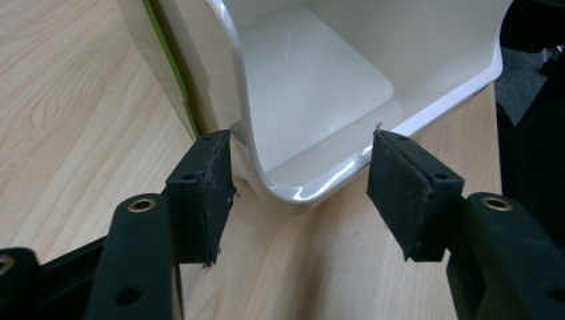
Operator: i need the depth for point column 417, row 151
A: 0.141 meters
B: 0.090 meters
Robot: B
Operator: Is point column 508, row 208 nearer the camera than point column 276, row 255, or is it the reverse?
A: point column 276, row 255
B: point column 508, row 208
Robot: B
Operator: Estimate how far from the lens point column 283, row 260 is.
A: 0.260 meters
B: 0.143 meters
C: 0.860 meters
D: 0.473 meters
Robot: B
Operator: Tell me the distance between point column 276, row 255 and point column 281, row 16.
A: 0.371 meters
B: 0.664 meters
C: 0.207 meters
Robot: C
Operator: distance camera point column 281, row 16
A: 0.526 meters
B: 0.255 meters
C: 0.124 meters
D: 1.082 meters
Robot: B
